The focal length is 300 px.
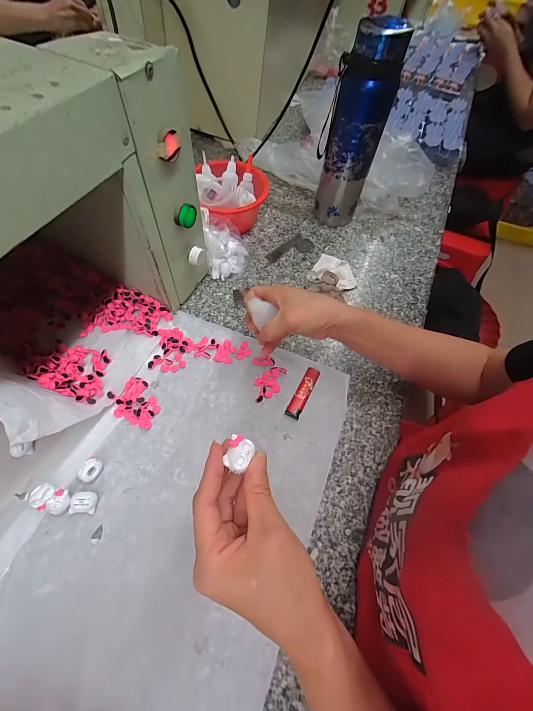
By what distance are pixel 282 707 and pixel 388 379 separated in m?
0.36

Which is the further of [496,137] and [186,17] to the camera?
[496,137]

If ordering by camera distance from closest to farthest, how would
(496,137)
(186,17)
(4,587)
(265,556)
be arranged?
(265,556), (4,587), (186,17), (496,137)

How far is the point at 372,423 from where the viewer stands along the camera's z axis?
0.41 m

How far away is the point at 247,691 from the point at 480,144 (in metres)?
1.48

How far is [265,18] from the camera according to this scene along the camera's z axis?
0.55 metres

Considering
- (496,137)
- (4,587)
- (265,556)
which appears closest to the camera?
(265,556)

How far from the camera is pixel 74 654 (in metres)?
0.28

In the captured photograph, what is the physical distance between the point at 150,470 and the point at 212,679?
7.68 inches

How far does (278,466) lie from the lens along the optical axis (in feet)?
1.22

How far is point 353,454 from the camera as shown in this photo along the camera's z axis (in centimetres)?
38.5

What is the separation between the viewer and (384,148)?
0.57 metres

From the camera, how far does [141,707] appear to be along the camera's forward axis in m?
0.26

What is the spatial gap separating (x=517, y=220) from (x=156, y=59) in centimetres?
207.8

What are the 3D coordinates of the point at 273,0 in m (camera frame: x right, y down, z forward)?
(0.014, -0.766, 0.637)

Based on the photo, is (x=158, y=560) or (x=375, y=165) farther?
(x=375, y=165)

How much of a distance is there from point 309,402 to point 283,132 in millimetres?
722

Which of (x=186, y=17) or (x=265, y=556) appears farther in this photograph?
(x=186, y=17)

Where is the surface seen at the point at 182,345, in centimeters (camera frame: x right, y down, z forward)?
(-12.0, -1.4, 43.1)

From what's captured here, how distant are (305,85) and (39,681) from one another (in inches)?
53.17

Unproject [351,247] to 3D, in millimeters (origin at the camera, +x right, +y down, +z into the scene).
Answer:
(159, -203, 570)

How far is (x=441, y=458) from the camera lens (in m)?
0.24

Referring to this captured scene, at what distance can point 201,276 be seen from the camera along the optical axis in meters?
0.50
